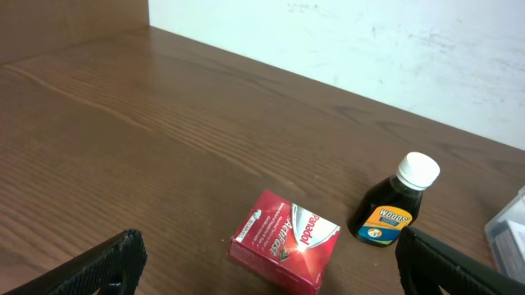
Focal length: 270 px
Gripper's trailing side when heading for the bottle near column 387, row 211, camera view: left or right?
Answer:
left
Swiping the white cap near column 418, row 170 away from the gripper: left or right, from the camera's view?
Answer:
right
